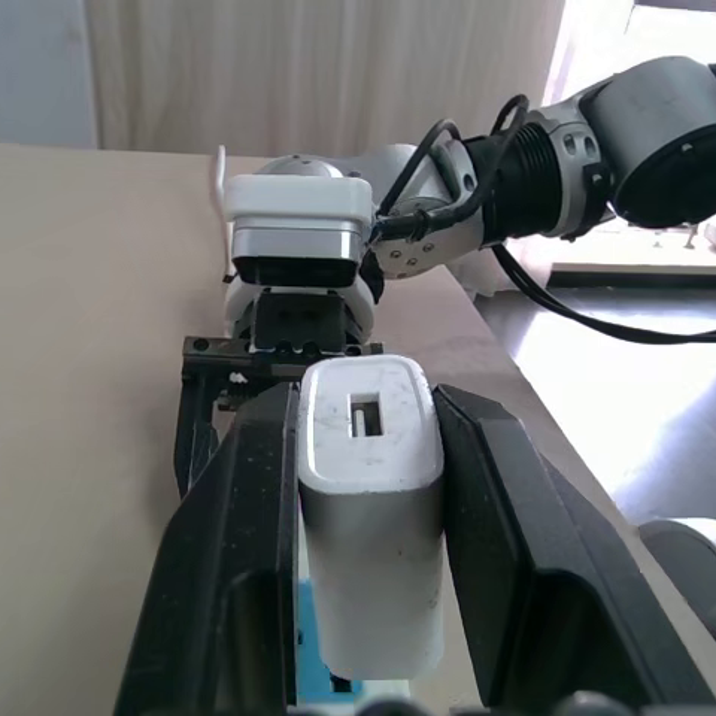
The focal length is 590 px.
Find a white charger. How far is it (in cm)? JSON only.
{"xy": [372, 522], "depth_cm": 8.4}
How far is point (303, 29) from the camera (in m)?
1.19
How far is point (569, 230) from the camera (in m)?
0.30
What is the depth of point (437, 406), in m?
0.09
